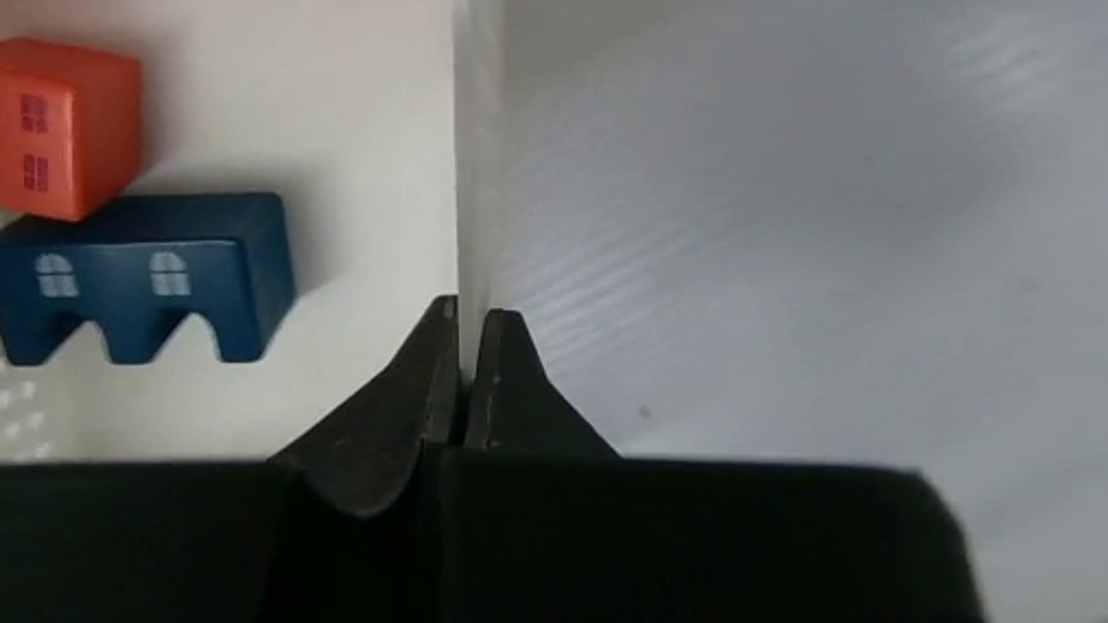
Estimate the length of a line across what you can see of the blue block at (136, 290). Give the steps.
Actual span ≈ 3.8 cm
Edge pixels: (134, 198), (138, 362)
Span in pixels = √((138 - 134)² + (362 - 198)²) = 164 px
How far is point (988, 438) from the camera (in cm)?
22.7
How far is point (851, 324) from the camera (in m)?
0.216
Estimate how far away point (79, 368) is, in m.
0.231
